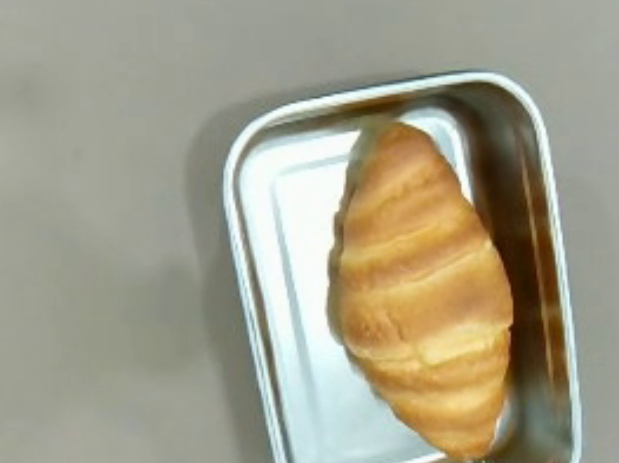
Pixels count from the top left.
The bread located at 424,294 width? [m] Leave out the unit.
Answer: 0.071
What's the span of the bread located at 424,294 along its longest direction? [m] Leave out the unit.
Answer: 0.113
